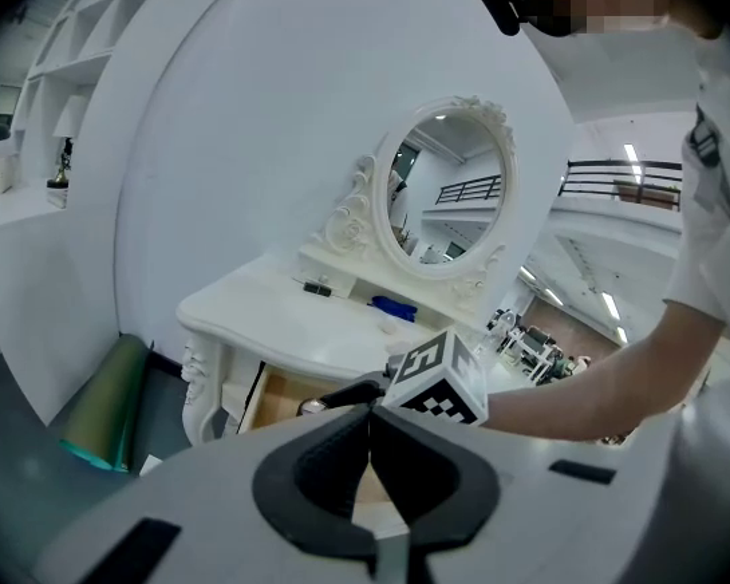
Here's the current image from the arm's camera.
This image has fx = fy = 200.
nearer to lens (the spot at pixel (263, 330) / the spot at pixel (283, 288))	The spot at pixel (263, 330)
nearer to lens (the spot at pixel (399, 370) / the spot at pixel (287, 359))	The spot at pixel (399, 370)
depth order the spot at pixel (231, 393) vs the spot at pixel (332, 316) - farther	The spot at pixel (332, 316)
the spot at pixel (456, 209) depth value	4.926 metres
